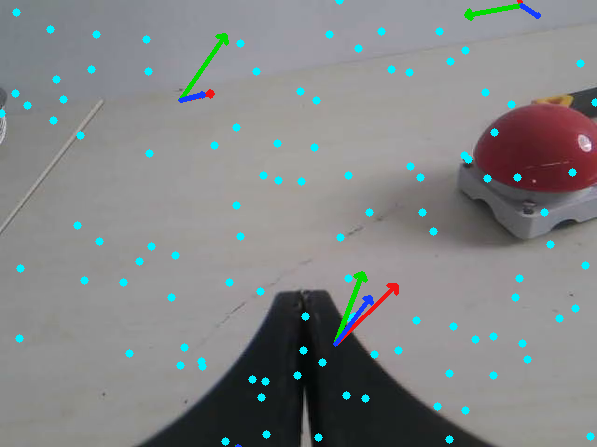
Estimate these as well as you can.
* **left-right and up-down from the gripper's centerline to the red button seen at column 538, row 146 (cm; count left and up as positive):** [-15.6, +0.0]
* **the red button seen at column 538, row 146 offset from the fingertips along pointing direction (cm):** 19.6
